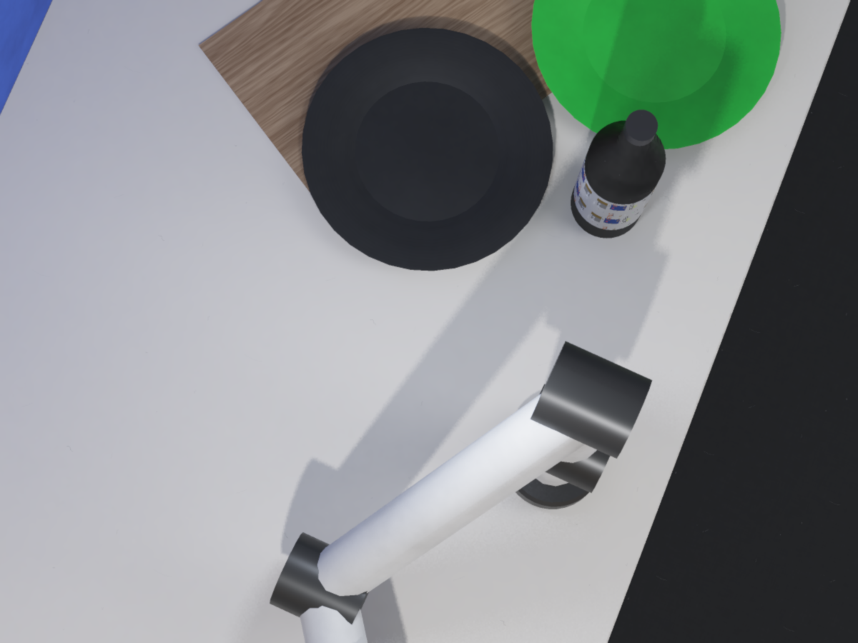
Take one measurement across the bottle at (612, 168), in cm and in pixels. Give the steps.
Actual size ≈ 7.3 cm
Endpoints: (586, 156), (653, 189)
Size in the image = √((653 − 586)² + (189 − 156)²) = 75 px
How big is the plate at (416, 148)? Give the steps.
Actual size ≈ 26.4 cm
Endpoints: (302, 144), (552, 154)
Size in the image = √((552 − 302)² + (154 − 144)²) = 250 px
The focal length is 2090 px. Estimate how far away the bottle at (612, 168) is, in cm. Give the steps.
Depth = focal length × actual size ÷ size in the image = 2090 × 7.3 ÷ 75 = 203.4 cm
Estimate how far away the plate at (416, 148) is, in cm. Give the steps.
Depth = focal length × actual size ÷ size in the image = 2090 × 26.4 ÷ 250 = 220.7 cm
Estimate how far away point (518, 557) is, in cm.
214.0
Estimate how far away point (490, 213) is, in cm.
219.3
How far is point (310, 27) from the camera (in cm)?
223.6
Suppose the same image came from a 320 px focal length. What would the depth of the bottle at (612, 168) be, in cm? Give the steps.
Depth = focal length × actual size ÷ size in the image = 320 × 7.3 ÷ 75 = 31.1 cm
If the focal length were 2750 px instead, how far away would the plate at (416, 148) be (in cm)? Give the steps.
Depth = focal length × actual size ÷ size in the image = 2750 × 26.4 ÷ 250 = 290.4 cm
